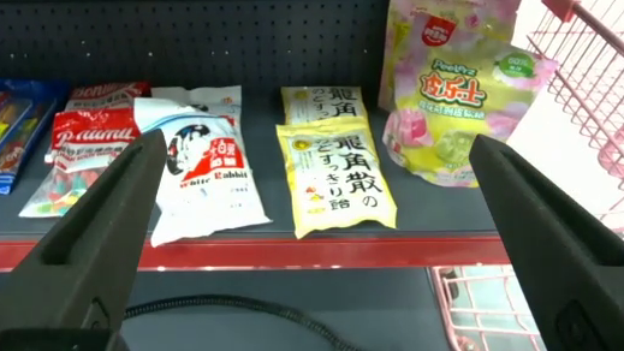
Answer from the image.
Operator: What's the yellow candy bag's width? [mm] A rough figure will do.
Robot: 117 millimetres
